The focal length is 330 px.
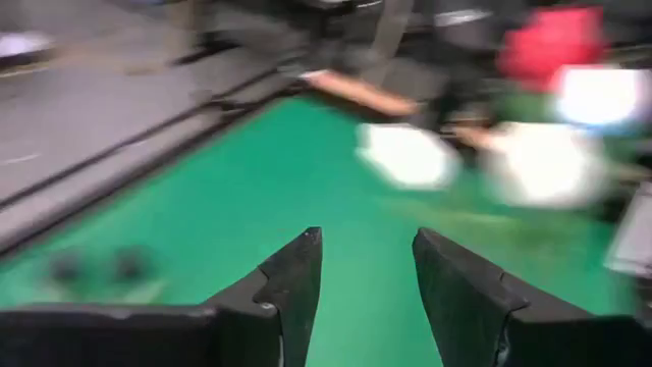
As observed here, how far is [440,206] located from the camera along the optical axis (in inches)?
23.24

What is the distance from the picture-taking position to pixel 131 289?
15.73 inches

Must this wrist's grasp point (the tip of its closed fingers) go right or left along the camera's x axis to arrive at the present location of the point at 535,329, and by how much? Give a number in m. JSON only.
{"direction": "right", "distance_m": 0.023}

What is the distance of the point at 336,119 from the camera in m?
0.762

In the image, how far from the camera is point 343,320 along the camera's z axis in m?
0.409

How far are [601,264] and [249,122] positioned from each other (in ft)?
2.273

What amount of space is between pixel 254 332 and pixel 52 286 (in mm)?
462

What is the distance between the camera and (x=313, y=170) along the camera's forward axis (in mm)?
615

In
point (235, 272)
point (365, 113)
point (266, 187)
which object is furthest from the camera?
point (365, 113)

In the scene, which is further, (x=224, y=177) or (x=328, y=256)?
(x=224, y=177)

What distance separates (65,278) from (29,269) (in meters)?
0.047

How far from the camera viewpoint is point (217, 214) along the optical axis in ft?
1.661

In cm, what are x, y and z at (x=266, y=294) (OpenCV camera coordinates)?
(-1.3, 2.3, 6.9)

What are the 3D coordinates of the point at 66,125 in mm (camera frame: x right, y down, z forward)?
(-1585, -366, 1969)

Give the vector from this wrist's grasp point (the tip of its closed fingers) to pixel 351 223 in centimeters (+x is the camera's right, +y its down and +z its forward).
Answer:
(2.7, 4.0, 42.0)

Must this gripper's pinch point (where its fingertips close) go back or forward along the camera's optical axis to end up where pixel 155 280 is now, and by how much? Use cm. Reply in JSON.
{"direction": "forward", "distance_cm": 30.2}

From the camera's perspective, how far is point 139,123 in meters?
2.091

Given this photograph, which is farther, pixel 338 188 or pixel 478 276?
pixel 338 188

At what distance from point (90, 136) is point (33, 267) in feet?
6.244

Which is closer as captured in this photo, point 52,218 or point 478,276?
point 478,276

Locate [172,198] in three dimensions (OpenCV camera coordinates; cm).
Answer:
(-24.7, 1.8, 51.8)

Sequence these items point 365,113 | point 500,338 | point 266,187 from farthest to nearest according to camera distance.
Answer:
point 365,113 > point 266,187 > point 500,338

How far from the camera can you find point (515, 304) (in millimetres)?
61

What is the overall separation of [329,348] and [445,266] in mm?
344

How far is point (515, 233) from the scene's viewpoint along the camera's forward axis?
1.850 ft

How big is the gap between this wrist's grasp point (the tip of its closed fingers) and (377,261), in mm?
387

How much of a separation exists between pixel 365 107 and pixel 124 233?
0.560m
